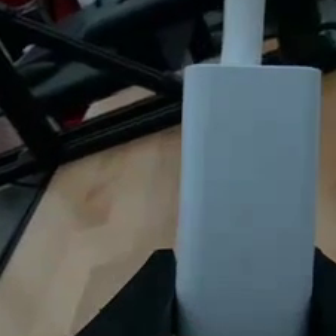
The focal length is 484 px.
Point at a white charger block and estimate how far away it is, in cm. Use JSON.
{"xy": [249, 201], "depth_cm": 8.5}
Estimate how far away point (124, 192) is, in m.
0.517
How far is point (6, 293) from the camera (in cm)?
45.4
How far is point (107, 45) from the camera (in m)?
0.872
